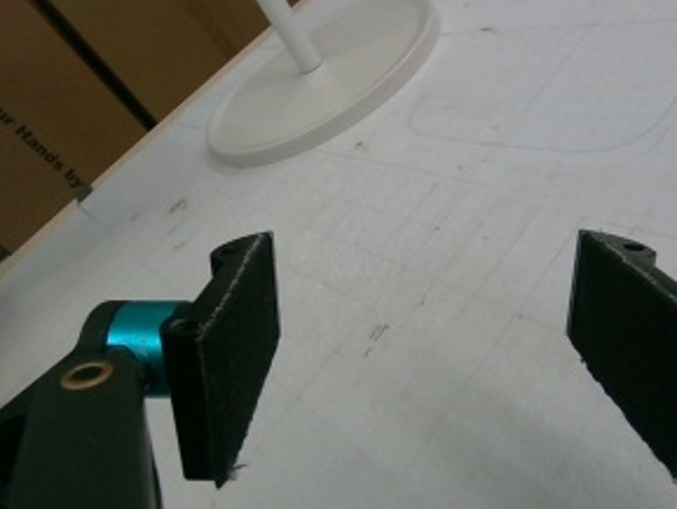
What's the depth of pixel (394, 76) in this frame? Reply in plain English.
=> Relative to the camera, pixel (394, 76) sits at a depth of 33 cm.
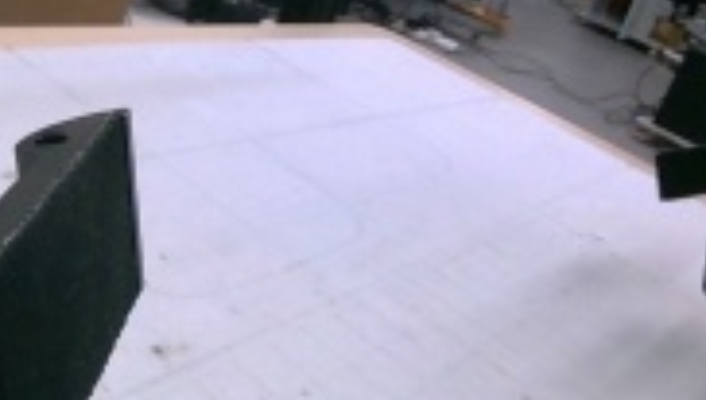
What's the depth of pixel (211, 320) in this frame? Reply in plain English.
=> Relative to the camera, pixel (211, 320) sits at a depth of 32 cm.
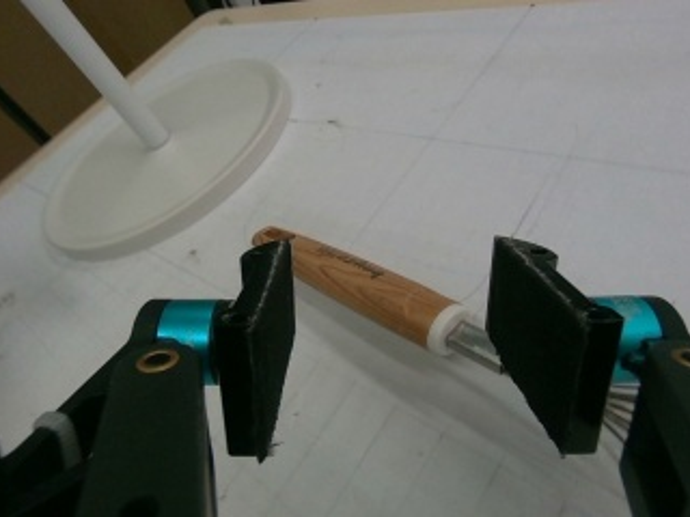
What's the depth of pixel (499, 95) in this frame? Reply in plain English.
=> Relative to the camera, pixel (499, 95) sits at a depth of 25 cm.
